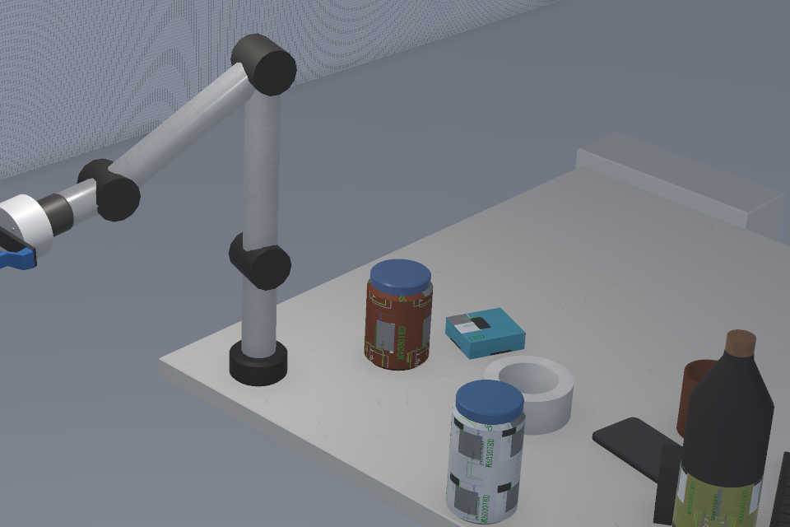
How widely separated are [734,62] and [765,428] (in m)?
4.197

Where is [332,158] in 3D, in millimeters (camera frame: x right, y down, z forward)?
(-174, -290, 5183)

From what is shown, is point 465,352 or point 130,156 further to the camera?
point 465,352

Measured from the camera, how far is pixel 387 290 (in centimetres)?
239.1

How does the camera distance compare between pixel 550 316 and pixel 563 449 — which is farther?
pixel 550 316

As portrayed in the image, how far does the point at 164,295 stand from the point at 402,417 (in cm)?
216.9

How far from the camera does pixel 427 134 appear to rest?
17.593 ft

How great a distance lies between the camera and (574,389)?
95.40 inches

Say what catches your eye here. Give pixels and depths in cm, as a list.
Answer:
- box (485, 333): 249.0 cm

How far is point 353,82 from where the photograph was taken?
5.690 m

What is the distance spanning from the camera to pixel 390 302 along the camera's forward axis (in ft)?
7.851

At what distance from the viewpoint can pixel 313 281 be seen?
4.534 meters

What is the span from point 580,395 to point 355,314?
1.150 ft

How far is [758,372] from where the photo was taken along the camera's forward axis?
1.936m

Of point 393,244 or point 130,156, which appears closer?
point 130,156

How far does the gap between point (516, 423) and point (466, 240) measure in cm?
73.3

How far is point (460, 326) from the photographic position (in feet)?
8.211

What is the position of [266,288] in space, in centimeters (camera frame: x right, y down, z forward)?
(-16.0, 3.1, 233.2)
